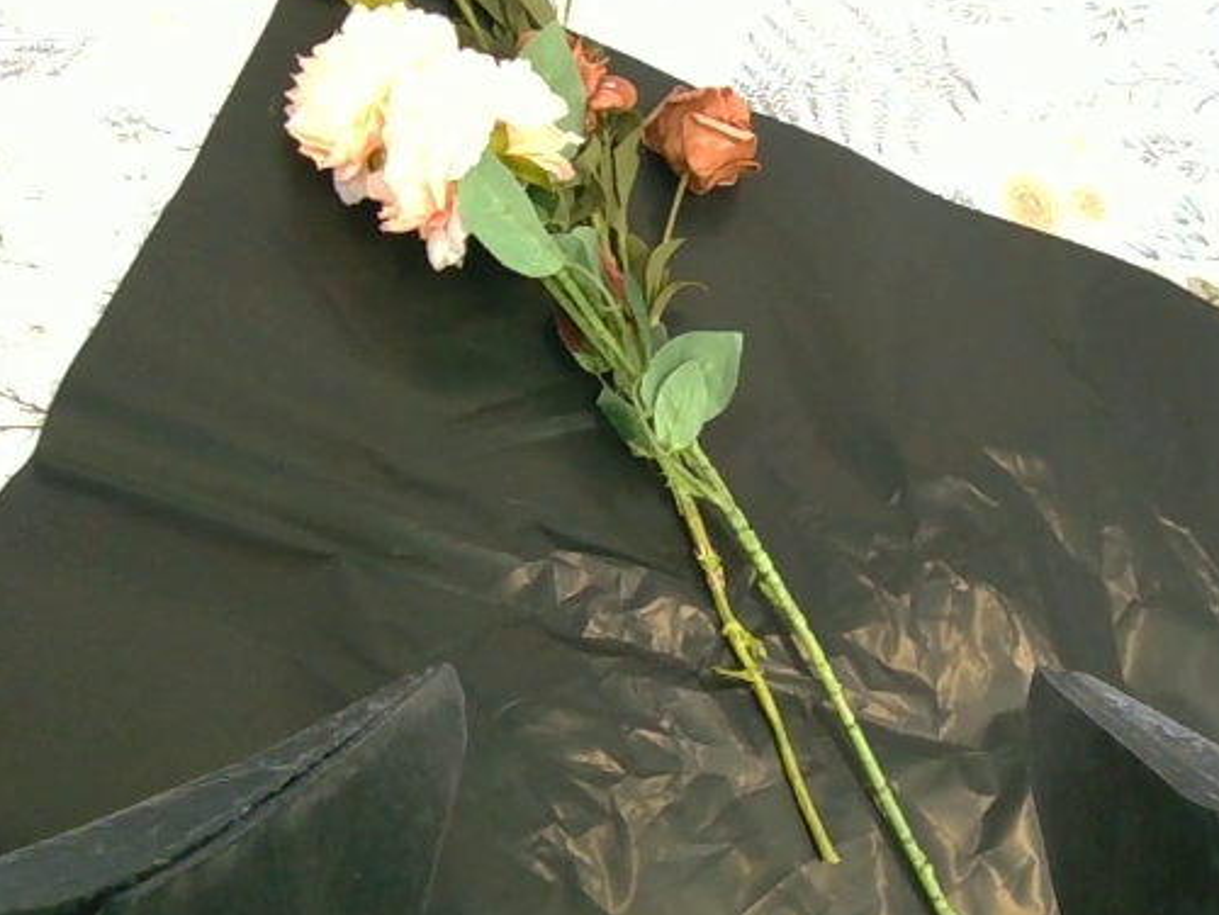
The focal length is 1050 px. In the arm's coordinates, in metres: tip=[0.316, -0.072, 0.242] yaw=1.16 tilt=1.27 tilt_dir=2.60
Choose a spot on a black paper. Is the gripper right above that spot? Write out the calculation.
Black paper: pixel (334, 502)
Spot straight below the gripper: (486, 850)
Error right in the picture ≈ -0.062 m
Error up in the picture ≈ 0.113 m
Picture right, in the arm's axes = (cos(yaw), sin(yaw)) = (cos(1.16), sin(1.16)) = (0.399, 0.917)
Picture up, in the arm's axes = (-sin(yaw), cos(yaw)) = (-0.917, 0.399)
Move = error right × picture right + error up × picture up = -0.062 × (0.399, 0.917) + 0.113 × (-0.917, 0.399) = (-0.128, -0.012) m
New position = tip + move = (0.316, -0.072) + (-0.128, -0.012) = (0.188, -0.084) m
Distance to move = √((-0.128)² + (-0.012)²) = 0.129 m
Lined up (within 0.02 m)? 0.129 ≥ 0.02, so no
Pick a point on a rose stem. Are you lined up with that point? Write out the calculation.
Rose stem: pixel (706, 478)
Spot straight below the gripper: (486, 850)
Error right in the picture ≈ 0.066 m
Error up in the picture ≈ 0.137 m
Picture right, in the arm's axes = (cos(yaw), sin(yaw)) = (cos(1.16), sin(1.16)) = (0.399, 0.917)
Picture up, in the arm's axes = (-sin(yaw), cos(yaw)) = (-0.917, 0.399)
Move = error right × picture right + error up × picture up = 0.066 × (0.399, 0.917) + 0.137 × (-0.917, 0.399) = (-0.099, 0.115) m
New position = tip + move = (0.316, -0.072) + (-0.099, 0.115) = (0.217, 0.043) m
Distance to move = √((-0.099)² + 0.115²) = 0.152 m
Lined up (within 0.02 m)? 0.152 ≥ 0.02, so no
